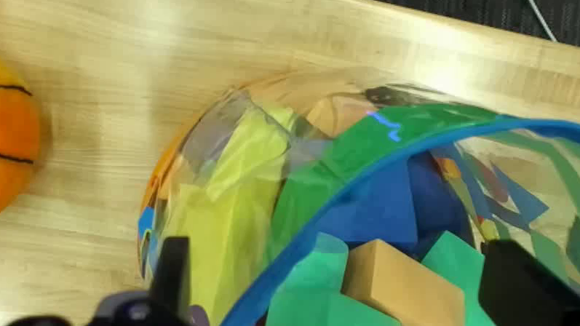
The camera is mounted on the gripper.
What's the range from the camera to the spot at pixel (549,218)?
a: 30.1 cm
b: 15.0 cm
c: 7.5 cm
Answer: a: 30.1 cm
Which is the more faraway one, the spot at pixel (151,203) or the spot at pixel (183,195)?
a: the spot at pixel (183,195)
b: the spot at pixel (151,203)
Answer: b: the spot at pixel (151,203)
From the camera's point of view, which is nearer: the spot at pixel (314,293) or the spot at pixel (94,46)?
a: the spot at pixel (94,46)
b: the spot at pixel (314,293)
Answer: b: the spot at pixel (314,293)
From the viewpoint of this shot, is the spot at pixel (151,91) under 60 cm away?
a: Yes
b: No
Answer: a: Yes
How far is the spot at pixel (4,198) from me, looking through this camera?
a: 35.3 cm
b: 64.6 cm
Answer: a: 35.3 cm
